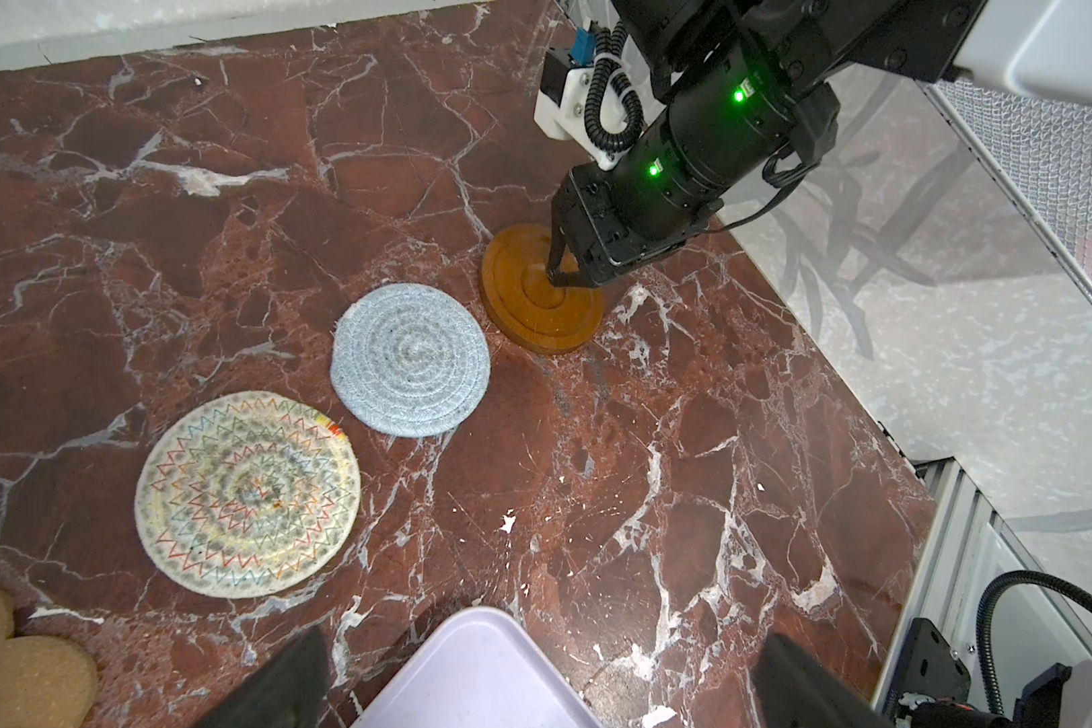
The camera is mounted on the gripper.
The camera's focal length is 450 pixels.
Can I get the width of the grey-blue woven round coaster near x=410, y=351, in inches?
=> 4.1 in.
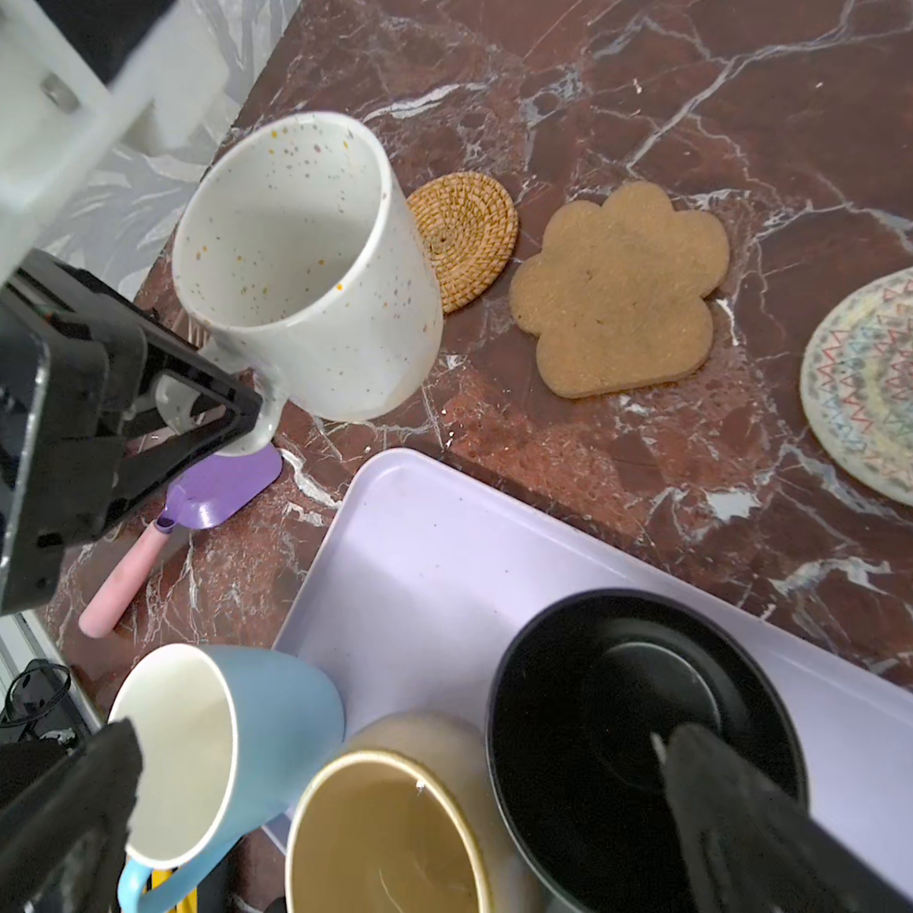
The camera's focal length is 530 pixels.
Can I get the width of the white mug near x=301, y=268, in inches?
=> 3.5 in.
